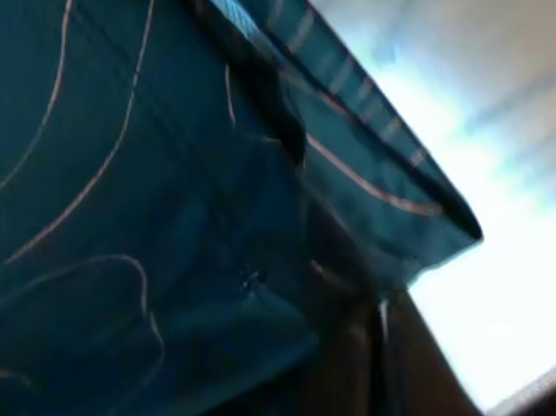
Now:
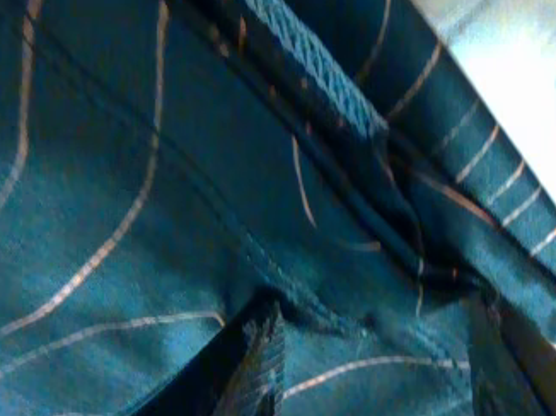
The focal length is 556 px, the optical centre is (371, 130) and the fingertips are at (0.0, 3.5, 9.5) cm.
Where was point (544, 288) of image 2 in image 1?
[392, 165]
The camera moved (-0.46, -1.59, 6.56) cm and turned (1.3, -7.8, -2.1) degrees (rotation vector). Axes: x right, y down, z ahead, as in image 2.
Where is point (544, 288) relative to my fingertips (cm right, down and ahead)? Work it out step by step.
In image 1: (392, 165)
Lens distortion: small
Without the rotation = (392, 165) rotated by (-1.3, 7.8, 2.1) degrees = (467, 180)
Parallax in y = 180 - 288 = -108 px
Pixels from centre = 180 - 130 = 50 px
Depth = (focal length * move down - pixels from centre * move ahead) / parallax = (556 * (-1.59) - 50 * 6.56) / (-108) = (-884.04 - 328) / (-108) = -1212.04 / (-108) = 11.2 cm
Right of the camera = (x - centre x) * depth / focal length = (544 - 371) * 11.2 / 556 = 3.5 cm
Down from the camera = (y - centre y) * depth / focal length = (288 - 130) * 11.2 / 556 = 3.2 cm
From the fingertips = (right, down, depth) - fingertips = (3.5, 3.2, 11.2) - (0.0, 3.5, 9.5) = (3.5, -0.3, 1.7) cm
Between the fingers? no
